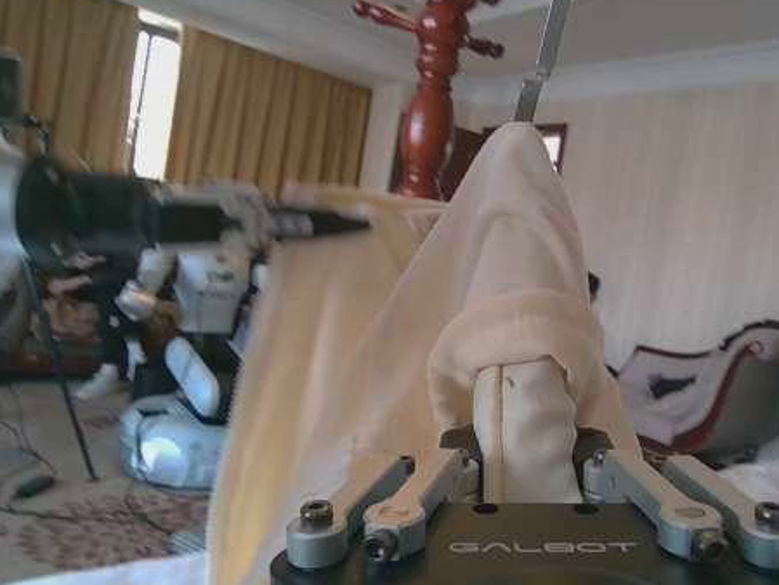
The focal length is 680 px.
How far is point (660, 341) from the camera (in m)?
4.253
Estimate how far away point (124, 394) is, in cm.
340.0
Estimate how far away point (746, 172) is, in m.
3.948
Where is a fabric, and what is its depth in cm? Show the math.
Pixel: (261, 118)
Endpoints: (176, 104), (365, 127)
Apparent span = sqrt((365 - 176)**2 + (127 - 104)**2) = 190 px
Actual span ~ 155.1 cm
Depth = focal length * actual span / apparent span = 680 * 155.1 / 190 = 555.1 cm
